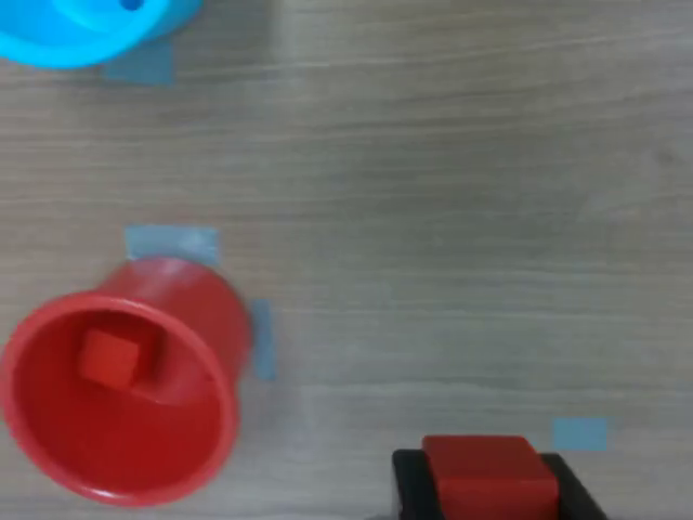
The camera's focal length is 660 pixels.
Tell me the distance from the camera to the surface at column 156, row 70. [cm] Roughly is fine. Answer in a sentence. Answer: Along the camera's viewing axis, the surface at column 156, row 70 is 29 cm out.
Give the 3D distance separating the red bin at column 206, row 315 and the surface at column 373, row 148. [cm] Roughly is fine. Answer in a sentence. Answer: Going straight from the red bin at column 206, row 315 to the surface at column 373, row 148 covers 10 cm.
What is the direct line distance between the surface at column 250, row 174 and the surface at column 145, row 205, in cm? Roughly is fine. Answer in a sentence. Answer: The distance from the surface at column 250, row 174 to the surface at column 145, row 205 is 5 cm.
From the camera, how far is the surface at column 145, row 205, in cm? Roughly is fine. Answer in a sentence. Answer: The surface at column 145, row 205 is at a depth of 31 cm.
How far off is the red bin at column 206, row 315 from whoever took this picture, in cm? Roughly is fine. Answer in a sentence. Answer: From where the picture was taken, the red bin at column 206, row 315 is about 28 cm away.
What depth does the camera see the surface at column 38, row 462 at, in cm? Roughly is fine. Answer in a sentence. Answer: Along the camera's viewing axis, the surface at column 38, row 462 is 28 cm out.
